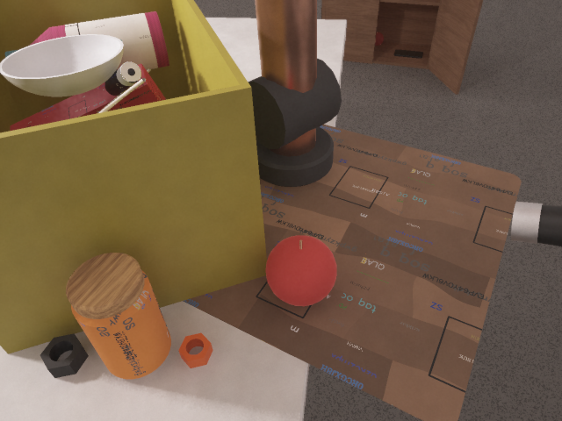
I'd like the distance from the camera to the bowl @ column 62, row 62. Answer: 50.6 cm
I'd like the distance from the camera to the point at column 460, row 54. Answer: 193.2 cm
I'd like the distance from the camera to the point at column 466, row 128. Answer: 182.3 cm
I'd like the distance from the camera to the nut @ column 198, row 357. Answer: 39.2 cm
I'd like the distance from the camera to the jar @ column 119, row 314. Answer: 33.3 cm
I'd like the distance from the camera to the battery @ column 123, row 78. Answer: 44.3 cm
